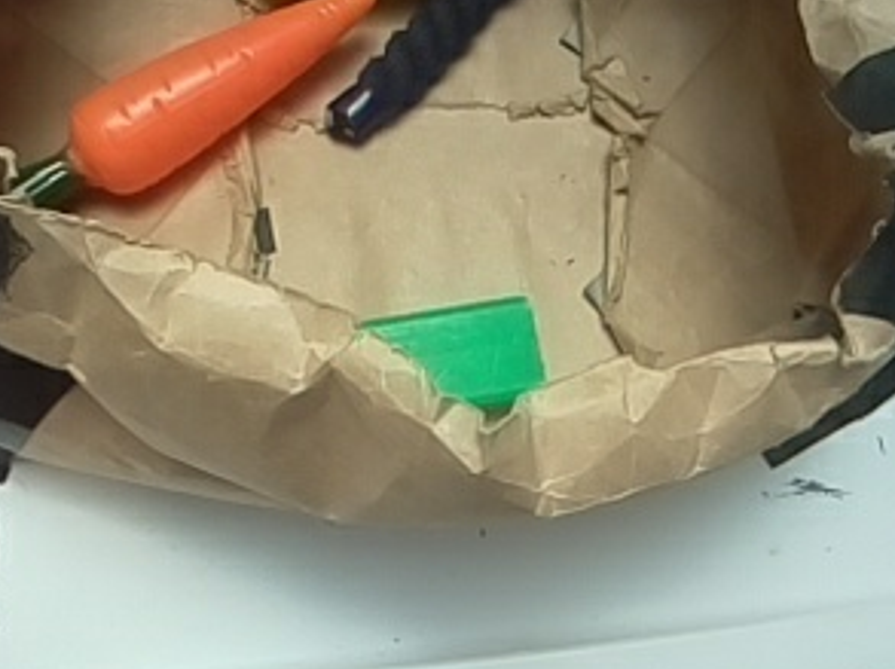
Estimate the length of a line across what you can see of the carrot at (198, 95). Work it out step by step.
Actual size ~ 2.6 cm
Edges: (177, 52), (221, 140)
Size in the image = sqrt((221 - 177)**2 + (140 - 52)**2) = 98 px
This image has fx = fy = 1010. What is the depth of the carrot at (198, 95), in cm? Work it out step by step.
Depth = focal length * actual size / size in the image = 1010 * 2.6 / 98 = 26.8 cm
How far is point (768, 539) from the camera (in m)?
0.290
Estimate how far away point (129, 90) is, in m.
0.275
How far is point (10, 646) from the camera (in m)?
0.292
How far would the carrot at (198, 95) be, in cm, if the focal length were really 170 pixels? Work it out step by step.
Depth = focal length * actual size / size in the image = 170 * 2.6 / 98 = 4.5 cm
